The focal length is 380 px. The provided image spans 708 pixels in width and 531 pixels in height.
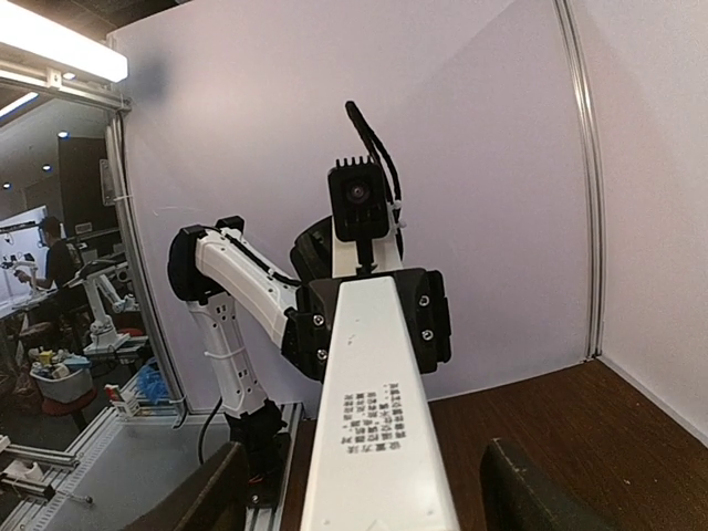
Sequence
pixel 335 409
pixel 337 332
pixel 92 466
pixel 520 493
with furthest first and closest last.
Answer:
pixel 92 466 → pixel 337 332 → pixel 335 409 → pixel 520 493

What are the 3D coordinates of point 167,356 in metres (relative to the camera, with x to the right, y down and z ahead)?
(-0.440, 0.216, 0.768)

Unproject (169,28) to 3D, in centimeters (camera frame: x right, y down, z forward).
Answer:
(-40.3, -49.9, 62.1)

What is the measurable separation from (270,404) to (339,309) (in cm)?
48.3

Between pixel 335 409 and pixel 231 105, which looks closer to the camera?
pixel 335 409

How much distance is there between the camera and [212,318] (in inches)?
19.79

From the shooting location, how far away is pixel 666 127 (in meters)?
0.469

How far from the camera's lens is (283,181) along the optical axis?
706 millimetres

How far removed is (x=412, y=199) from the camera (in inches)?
28.43

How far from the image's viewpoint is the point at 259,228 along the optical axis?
724 mm

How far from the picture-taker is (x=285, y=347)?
0.381 metres

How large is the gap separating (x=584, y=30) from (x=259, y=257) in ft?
2.625

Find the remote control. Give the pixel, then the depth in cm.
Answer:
(376,431), 8.0 cm

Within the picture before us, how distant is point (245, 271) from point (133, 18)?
3.300 metres

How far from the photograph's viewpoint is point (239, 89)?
26.03 inches

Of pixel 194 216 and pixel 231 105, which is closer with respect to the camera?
pixel 231 105

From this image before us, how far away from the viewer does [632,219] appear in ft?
2.037

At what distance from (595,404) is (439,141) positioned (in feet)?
1.987
